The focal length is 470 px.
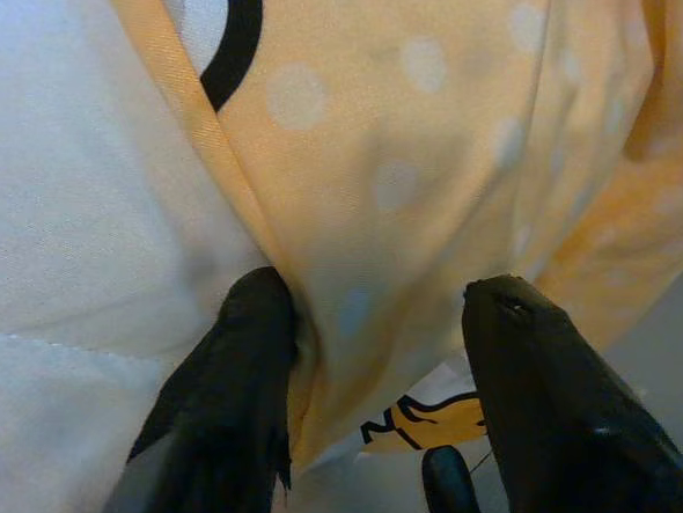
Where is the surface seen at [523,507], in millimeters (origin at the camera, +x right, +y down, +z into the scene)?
(28, 38, 70)

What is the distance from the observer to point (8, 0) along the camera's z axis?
0.072 metres

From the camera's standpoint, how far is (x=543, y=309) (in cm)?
8.0

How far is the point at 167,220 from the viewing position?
0.292ft

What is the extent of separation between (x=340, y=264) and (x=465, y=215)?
29mm

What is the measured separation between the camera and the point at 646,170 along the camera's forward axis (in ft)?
0.581

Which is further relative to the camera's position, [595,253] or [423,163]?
[595,253]

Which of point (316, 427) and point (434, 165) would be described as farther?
point (316, 427)

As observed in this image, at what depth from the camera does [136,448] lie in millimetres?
63

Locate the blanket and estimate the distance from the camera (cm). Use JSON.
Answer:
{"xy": [397, 155], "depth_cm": 8.9}

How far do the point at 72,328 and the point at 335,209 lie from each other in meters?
0.055

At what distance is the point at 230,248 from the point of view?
0.307 feet

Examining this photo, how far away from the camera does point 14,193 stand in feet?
0.261

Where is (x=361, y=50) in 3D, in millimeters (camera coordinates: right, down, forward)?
(4, -36, 84)

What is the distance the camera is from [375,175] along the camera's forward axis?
8.8 cm

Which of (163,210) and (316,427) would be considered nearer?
(163,210)

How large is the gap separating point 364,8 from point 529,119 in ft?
0.140
